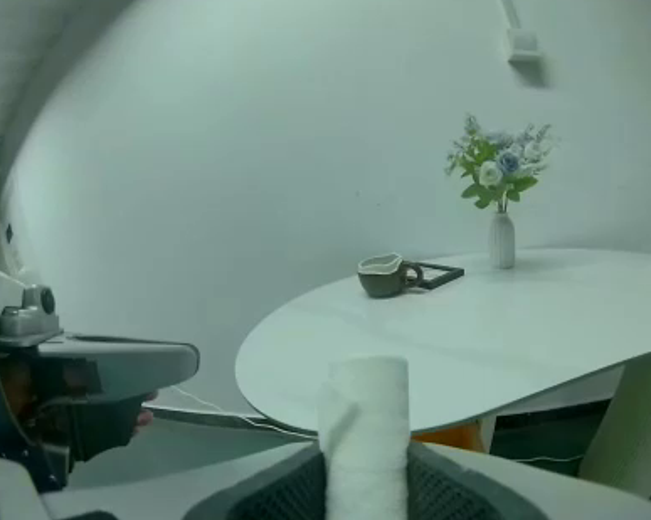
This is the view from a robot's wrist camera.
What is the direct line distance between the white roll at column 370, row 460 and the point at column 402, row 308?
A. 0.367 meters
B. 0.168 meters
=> A
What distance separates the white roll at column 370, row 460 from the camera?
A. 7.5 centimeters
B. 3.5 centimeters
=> A
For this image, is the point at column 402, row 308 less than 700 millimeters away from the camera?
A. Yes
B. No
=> A
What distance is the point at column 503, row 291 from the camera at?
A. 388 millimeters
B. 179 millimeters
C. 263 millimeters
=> A
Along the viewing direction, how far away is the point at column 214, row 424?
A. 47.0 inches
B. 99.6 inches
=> A
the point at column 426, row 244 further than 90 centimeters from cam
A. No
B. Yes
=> A
